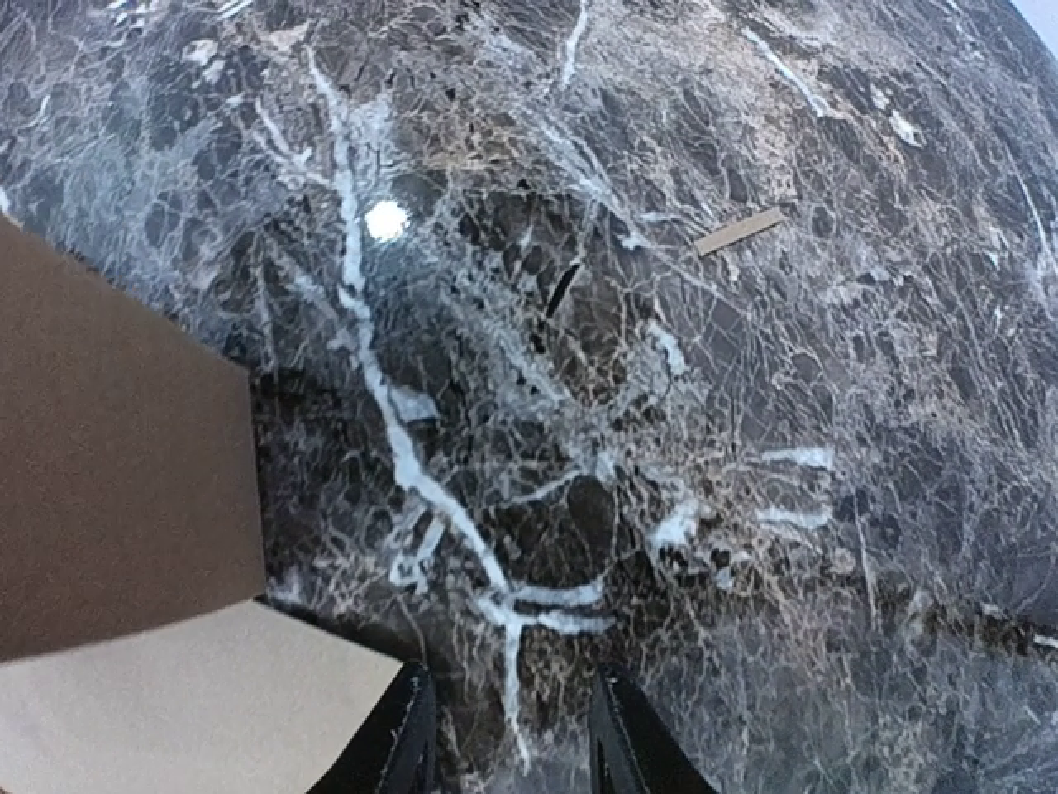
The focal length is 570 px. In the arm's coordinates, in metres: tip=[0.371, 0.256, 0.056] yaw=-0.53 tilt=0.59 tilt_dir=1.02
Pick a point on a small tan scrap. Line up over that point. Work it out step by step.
Small tan scrap: pixel (739, 230)
Spot straight below the gripper: (514, 626)
Gap right in the picture ≈ 0.065 m
Gap up in the picture ≈ 0.107 m
Picture right, in the arm's axes = (cos(yaw), sin(yaw)) = (cos(-0.53), sin(-0.53)) = (0.863, -0.506)
Picture up, in the arm's axes = (-sin(yaw), cos(yaw)) = (0.506, 0.863)
Move = gap right × picture right + gap up × picture up = 0.065 × (0.863, -0.506) + 0.107 × (0.506, 0.863) = (0.110, 0.059) m
Goal = tip + move = (0.371, 0.256) + (0.110, 0.059) = (0.481, 0.315) m
Distance to move = √(0.110² + 0.059²) = 0.125 m
Lined up before moving (within 0.02 m)? 0.125 ≥ 0.02, so no
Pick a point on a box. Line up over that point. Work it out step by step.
Box: pixel (116, 497)
Spot straight below the gripper: (514, 626)
Gap right in the picture ≈ -0.067 m
Gap up in the picture ≈ 0.034 m
Picture right, in the arm's axes = (cos(yaw), sin(yaw)) = (cos(-0.53), sin(-0.53)) = (0.863, -0.506)
Picture up, in the arm's axes = (-sin(yaw), cos(yaw)) = (0.506, 0.863)
Move = gap right × picture right + gap up × picture up = -0.067 × (0.863, -0.506) + 0.034 × (0.506, 0.863) = (-0.041, 0.063) m
Goal = tip + move = (0.371, 0.256) + (-0.041, 0.063) = (0.330, 0.319) m
Distance to move = √((-0.041)² + 0.063²) = 0.075 m
Lined up before moving (within 0.02 m)? 0.075 ≥ 0.02, so no
